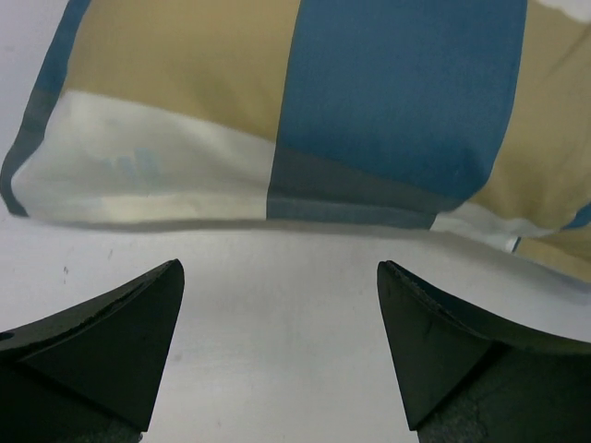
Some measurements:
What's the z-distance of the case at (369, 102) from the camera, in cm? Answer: 26.1
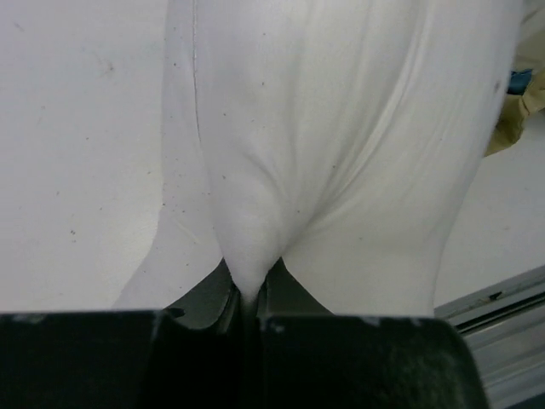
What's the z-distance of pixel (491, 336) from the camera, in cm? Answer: 39.2
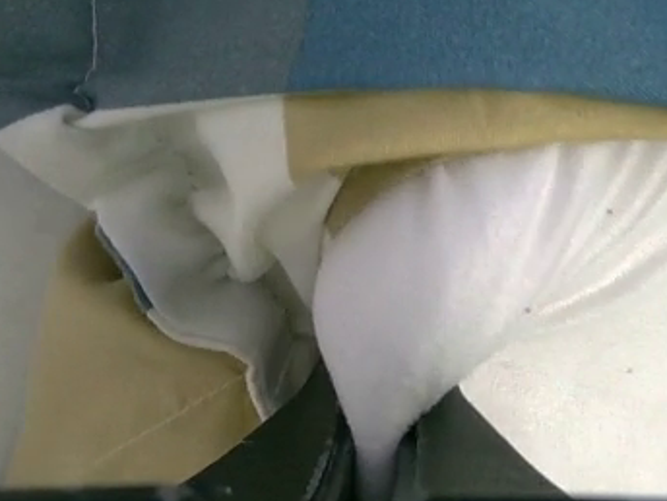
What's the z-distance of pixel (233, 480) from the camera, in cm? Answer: 7.9
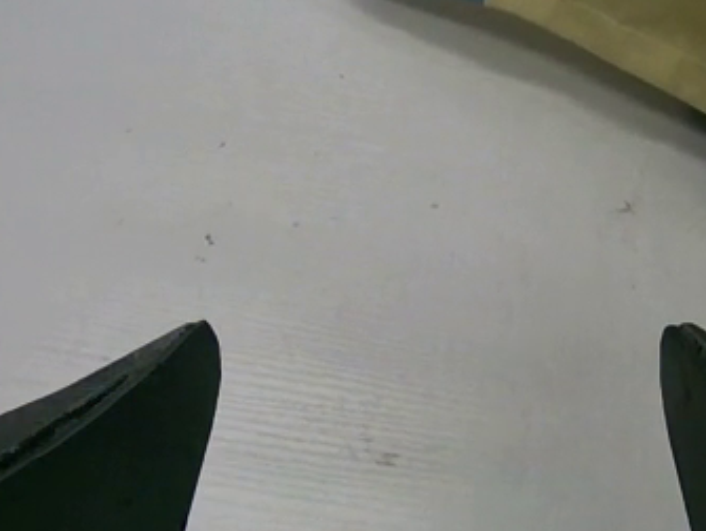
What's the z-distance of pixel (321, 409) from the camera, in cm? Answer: 38.3
